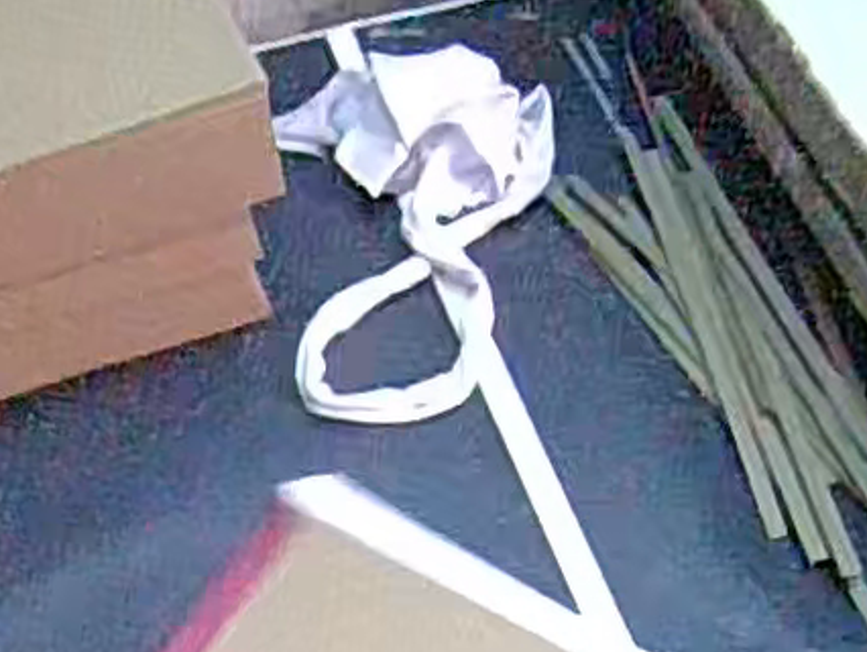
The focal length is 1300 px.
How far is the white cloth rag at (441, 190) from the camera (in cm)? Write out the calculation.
Edge pixels: (413, 53), (413, 423)
True size: about 18.0 cm
Apparent size = 423 - 53 = 370 px
Distance from the camera = focal length * true size / apparent size = 1300 * 18.0 / 370 = 63.2 cm
